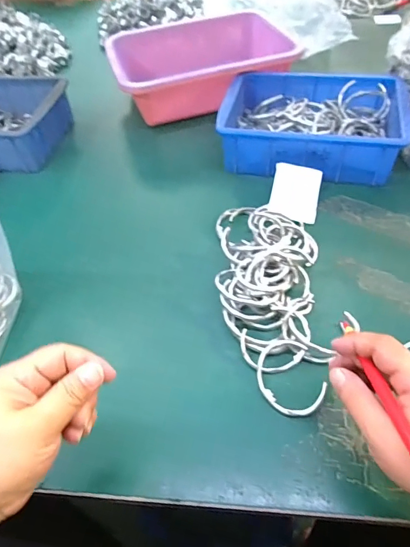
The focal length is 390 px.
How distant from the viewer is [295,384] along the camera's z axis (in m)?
0.35

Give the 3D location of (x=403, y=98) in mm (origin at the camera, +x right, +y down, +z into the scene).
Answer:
(271, -238, 533)

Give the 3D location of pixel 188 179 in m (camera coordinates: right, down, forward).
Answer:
(-0.025, -0.140, 0.582)

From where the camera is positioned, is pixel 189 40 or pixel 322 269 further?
pixel 189 40

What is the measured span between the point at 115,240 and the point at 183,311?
15.0 centimetres

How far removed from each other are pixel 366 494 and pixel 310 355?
11.9cm

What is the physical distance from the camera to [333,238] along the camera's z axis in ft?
1.52

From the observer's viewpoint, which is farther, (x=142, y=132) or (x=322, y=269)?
(x=142, y=132)

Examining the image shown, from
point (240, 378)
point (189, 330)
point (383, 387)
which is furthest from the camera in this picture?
point (189, 330)

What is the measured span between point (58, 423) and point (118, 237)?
30.4 centimetres

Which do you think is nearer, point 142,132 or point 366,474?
point 366,474

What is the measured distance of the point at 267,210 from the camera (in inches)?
19.05

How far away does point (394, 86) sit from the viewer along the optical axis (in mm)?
551

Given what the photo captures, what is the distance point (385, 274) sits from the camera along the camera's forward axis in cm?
42.5

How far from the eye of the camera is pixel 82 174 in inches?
23.66

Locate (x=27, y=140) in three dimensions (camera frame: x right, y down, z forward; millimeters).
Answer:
(-261, -196, 575)

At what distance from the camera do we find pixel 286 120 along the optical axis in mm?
533

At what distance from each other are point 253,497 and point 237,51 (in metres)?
0.78

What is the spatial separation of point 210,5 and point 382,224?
2.116 ft

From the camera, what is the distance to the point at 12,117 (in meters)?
0.70

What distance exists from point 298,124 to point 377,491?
43.2 centimetres

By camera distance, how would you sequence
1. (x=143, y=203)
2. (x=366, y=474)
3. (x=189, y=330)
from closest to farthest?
(x=366, y=474) < (x=189, y=330) < (x=143, y=203)

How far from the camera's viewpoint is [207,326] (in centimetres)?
40.2
